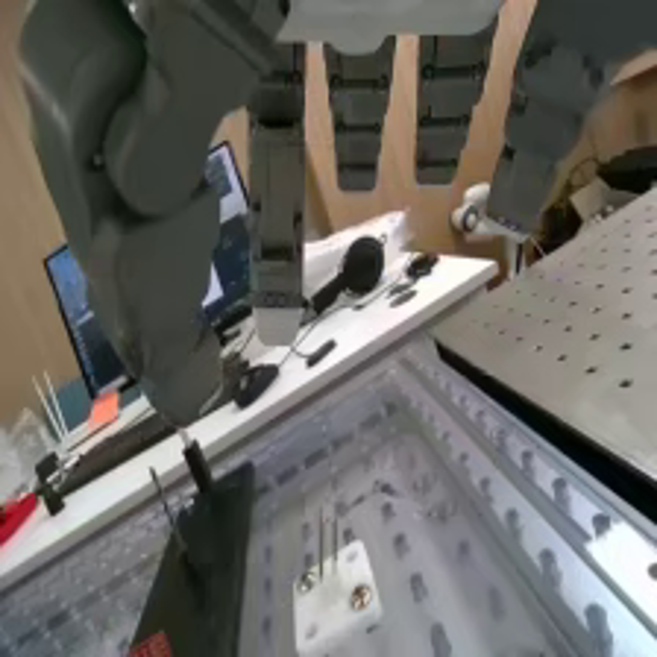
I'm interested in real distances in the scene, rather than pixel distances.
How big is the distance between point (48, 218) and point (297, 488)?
2.97 metres

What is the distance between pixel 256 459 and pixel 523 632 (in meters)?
0.27

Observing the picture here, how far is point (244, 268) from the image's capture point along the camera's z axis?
3.291 feet

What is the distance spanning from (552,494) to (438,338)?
21.7 cm

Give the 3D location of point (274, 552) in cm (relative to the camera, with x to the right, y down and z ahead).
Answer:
(-3.6, 10.5, 24.7)

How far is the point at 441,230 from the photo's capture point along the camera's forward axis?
104.99 inches

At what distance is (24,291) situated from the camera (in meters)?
2.58

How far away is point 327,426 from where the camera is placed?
35.4cm

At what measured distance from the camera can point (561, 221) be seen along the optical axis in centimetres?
284.8

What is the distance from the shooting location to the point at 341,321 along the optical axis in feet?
2.95

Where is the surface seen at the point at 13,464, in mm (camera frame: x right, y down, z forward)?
(-977, 317, 1218)

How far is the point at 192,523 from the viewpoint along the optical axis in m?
0.31

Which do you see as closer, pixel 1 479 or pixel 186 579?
pixel 186 579

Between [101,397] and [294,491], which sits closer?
[294,491]

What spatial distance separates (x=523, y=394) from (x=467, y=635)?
5.49 inches

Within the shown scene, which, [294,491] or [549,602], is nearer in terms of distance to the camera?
[549,602]

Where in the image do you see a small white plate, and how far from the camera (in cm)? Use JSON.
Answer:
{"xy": [332, 608], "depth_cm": 18.3}

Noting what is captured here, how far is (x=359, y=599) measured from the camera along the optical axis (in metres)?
0.18
